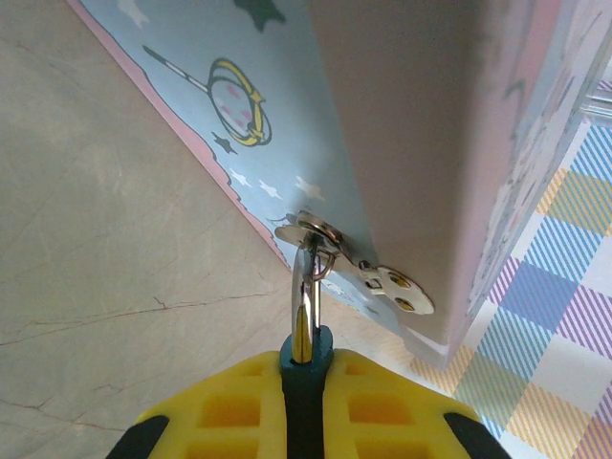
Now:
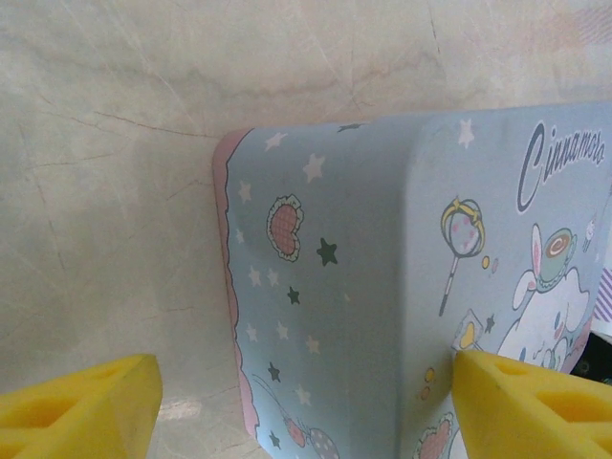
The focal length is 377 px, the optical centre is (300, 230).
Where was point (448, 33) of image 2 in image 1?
out of view
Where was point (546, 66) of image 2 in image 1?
out of view
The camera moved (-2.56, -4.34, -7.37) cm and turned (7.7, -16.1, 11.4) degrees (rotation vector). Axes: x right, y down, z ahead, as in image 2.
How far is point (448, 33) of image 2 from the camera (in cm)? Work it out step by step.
Same point in image 1: out of view, so can't triangulate
Estimated depth ≈ 19.4 cm
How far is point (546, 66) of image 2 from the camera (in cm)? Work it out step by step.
Same point in image 1: out of view, so can't triangulate
Estimated depth ≈ 28.7 cm
